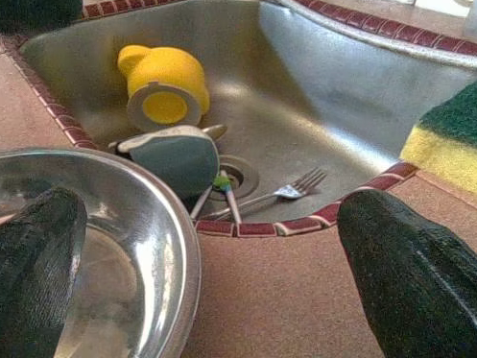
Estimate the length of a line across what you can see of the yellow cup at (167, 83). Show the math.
Actual size ≈ 9.8 cm
Opposite edges: (128, 90), (205, 78)
Apparent size = sqrt((205 - 128)^2 + (90 - 78)^2) = 78 px
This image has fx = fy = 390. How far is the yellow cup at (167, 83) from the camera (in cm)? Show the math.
Depth = focal length * actual size / apparent size = 390 * 9.8 / 78 = 49.0 cm
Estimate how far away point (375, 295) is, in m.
0.081
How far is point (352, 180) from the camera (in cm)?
41.8
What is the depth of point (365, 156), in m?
0.424
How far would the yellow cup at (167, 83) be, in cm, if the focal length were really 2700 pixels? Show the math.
Depth = focal length * actual size / apparent size = 2700 * 9.8 / 78 = 339.2 cm
